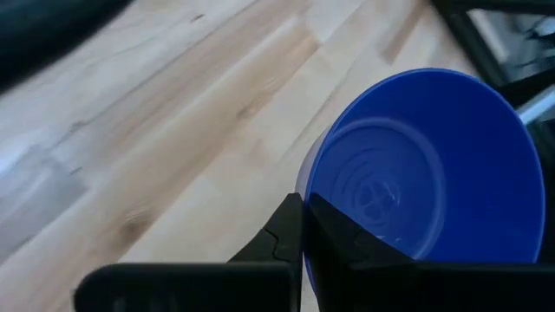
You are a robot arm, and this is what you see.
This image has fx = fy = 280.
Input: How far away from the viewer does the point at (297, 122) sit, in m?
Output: About 0.278 m.
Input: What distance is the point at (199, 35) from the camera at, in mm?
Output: About 243 mm.
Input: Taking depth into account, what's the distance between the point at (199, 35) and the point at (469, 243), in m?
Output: About 0.247 m.
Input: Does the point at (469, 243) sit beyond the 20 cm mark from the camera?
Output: No.
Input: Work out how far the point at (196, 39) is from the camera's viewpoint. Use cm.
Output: About 24.1 cm.
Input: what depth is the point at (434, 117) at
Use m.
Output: About 0.148 m.
